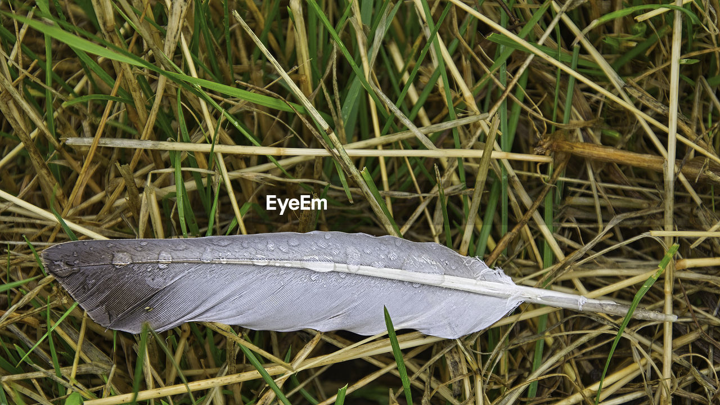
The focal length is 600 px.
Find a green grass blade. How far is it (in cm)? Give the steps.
Pixel: (632, 310)
Opposite edges: (594, 404), (674, 243)
Size in pixels = sqrt((674 - 594)^2 + (404 - 243)^2) = 180 px
Real size: about 4.3 cm
Distance from the camera = focal length * real size / size in pixels = 600 * 4.3 / 180 = 14.3 cm
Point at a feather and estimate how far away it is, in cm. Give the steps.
Pixel: (292, 283)
Opposite edges: (46, 266), (664, 318)
Size in pixels = sqrt((664 - 46)^2 + (318 - 266)^2) = 620 px
Real size: about 14.8 cm
Distance from the camera = focal length * real size / size in pixels = 600 * 14.8 / 620 = 14.3 cm
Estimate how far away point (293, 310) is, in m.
0.145
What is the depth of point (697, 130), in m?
0.167
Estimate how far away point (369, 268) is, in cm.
14.4
